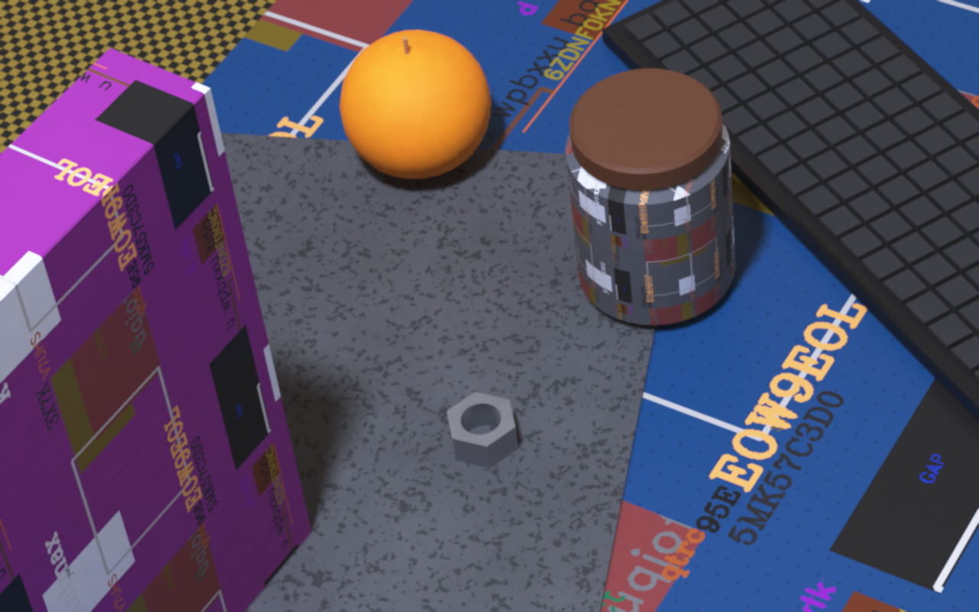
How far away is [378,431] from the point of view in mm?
1440

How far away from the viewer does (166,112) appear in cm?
117.2

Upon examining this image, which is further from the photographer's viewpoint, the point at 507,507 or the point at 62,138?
the point at 507,507

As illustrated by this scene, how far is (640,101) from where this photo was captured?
55.91 inches

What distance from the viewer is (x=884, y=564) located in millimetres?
1356

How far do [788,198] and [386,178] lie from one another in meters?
0.223

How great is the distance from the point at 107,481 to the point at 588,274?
13.25 inches

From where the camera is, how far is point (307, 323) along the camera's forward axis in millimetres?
1496

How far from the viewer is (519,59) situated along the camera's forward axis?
1.623 meters

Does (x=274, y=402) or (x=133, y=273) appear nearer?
(x=133, y=273)

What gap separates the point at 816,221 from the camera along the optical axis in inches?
58.83

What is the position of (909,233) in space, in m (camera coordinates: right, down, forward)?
(0.219, -0.038, 1.481)

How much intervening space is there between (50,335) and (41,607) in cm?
13.6

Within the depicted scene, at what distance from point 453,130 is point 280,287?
4.92 inches

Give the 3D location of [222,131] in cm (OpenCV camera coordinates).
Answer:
(-15.1, -9.9, 160.6)

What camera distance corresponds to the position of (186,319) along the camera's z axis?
4.034ft
